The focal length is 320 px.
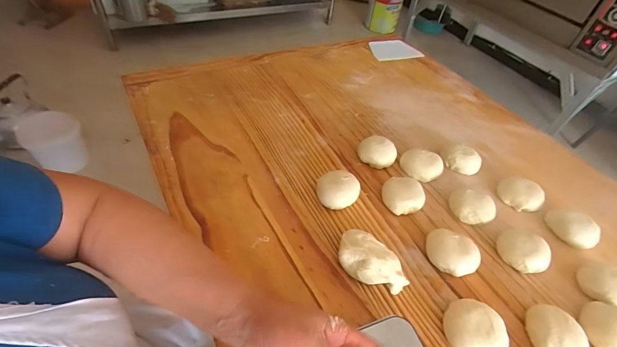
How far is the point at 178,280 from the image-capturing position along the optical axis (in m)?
0.282

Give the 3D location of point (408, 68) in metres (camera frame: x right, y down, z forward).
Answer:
(0.262, -0.276, 0.850)

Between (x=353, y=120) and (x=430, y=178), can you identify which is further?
(x=353, y=120)

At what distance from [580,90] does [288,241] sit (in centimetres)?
147.6

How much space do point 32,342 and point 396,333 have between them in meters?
0.320

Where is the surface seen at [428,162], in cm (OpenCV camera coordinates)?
(20.7, -1.9, 55.5)

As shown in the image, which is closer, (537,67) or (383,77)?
(383,77)

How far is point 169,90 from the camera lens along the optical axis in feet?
2.229

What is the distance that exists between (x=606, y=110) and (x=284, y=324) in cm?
197.5

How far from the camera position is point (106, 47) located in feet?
6.294

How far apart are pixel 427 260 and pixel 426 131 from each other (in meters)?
0.312

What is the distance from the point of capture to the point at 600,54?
3.995 feet

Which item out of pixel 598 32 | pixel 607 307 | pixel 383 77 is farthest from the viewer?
pixel 598 32

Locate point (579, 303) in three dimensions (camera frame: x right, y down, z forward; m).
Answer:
(0.360, 0.173, 0.429)

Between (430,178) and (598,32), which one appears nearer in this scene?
(430,178)

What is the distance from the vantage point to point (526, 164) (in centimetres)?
62.0

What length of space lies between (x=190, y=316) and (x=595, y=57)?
1634 millimetres

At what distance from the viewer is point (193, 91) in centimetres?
69.4

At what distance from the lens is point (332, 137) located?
628 mm

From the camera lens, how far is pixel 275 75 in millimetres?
761

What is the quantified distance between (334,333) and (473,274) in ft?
0.916

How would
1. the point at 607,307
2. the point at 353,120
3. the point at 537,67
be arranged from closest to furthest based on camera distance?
the point at 607,307, the point at 353,120, the point at 537,67

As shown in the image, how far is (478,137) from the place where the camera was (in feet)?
2.180
